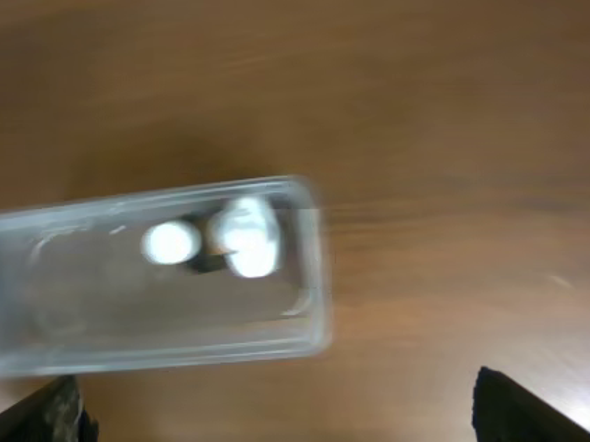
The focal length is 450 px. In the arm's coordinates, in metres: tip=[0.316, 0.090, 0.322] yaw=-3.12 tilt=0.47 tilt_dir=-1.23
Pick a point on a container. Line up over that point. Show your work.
Container: pixel (56, 304)
Spot straight below the gripper: (319, 279)
Gap right in the image: about -0.273 m
Gap up in the image: about -0.032 m
Image right, in the arm's axes = (cos(yaw), sin(yaw)) = (cos(-3.12), sin(-3.12)) = (-1.000, -0.022)
Image up, in the arm's axes = (-sin(yaw), cos(yaw)) = (0.022, -1.000)
Move = gap right * image right + gap up * image up = -0.273 * (-1.000, -0.022) + (-0.032) * (0.022, -1.000) = (0.272, 0.038) m
New position = tip + move = (0.316, 0.090) + (0.272, 0.038) = (0.588, 0.128) m
Length of the move = sqrt(0.272^2 + 0.038^2) = 0.275 m
Lined up before the move (within 0.02 m)? 0.275 >= 0.02, so no
